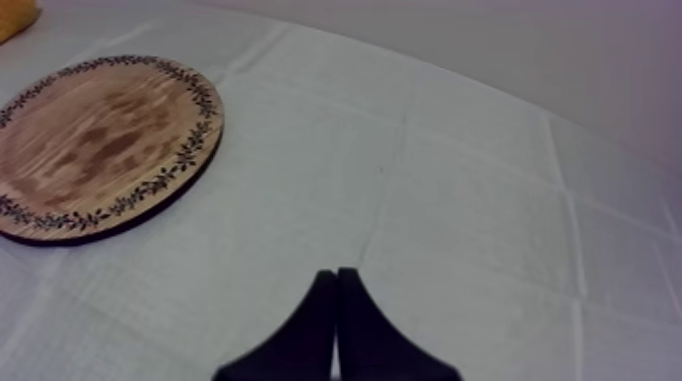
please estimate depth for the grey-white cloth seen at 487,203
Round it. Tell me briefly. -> The distance from the camera to the grey-white cloth seen at 487,203 is 0.41m.
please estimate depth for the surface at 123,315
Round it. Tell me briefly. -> The distance from the camera to the surface at 123,315 is 0.23m.
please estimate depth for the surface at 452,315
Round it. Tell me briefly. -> The distance from the camera to the surface at 452,315 is 0.30m.
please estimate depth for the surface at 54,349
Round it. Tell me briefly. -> The distance from the camera to the surface at 54,349 is 0.20m.
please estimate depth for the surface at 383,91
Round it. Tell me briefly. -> The distance from the camera to the surface at 383,91 is 0.51m.
